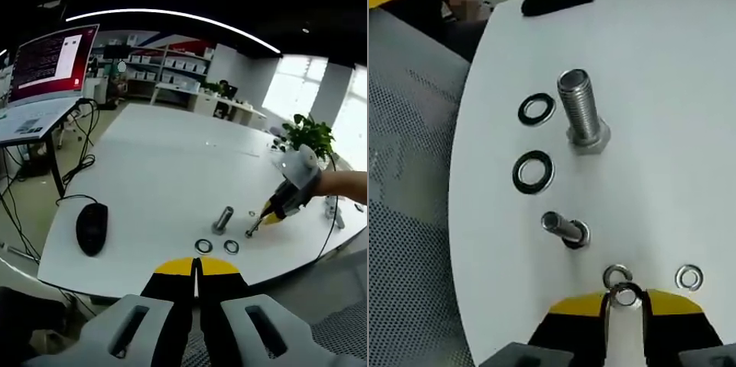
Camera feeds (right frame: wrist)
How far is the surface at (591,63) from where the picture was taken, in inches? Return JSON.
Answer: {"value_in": 8.2}
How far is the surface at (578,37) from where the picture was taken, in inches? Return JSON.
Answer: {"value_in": 9.1}
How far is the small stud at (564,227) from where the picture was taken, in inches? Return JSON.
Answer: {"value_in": 4.3}
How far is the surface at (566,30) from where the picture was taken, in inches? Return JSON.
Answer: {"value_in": 9.6}
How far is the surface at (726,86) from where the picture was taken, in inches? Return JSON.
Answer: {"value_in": 6.3}
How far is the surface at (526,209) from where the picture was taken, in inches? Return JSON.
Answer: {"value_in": 6.9}
